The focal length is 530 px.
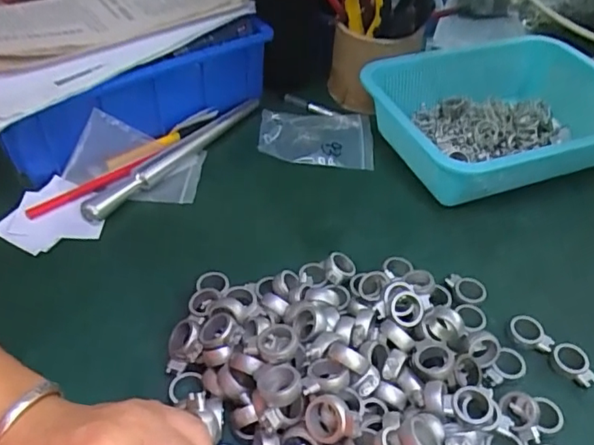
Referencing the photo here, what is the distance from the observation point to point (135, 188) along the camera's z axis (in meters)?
0.531

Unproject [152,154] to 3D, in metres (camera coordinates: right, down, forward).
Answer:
(-0.151, -0.071, 0.564)

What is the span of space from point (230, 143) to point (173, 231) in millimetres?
141

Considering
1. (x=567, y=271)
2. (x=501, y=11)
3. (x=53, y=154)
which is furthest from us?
(x=501, y=11)

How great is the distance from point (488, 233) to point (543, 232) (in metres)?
0.053

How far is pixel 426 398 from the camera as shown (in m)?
0.339

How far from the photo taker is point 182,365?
0.375 m

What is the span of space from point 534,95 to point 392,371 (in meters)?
0.416

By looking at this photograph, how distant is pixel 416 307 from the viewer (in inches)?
15.33

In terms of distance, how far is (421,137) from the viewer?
0.555 metres

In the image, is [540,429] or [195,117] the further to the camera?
[195,117]

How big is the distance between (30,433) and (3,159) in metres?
0.331

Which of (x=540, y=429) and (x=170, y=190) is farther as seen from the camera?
(x=170, y=190)

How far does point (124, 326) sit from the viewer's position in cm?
44.6

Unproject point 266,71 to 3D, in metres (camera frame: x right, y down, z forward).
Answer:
(-0.038, -0.192, 0.683)

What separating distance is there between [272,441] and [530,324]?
22.1cm

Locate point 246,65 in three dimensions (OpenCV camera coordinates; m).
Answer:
(-0.063, -0.198, 0.674)

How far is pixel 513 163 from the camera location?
46.1 centimetres

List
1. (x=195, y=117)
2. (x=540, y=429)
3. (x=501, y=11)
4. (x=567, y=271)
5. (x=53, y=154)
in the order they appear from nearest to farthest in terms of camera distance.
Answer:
1. (x=540, y=429)
2. (x=567, y=271)
3. (x=53, y=154)
4. (x=195, y=117)
5. (x=501, y=11)

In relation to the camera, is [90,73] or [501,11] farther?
[501,11]

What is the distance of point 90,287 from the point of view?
0.464 metres

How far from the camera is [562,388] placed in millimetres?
379

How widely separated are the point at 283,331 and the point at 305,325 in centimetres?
3.6
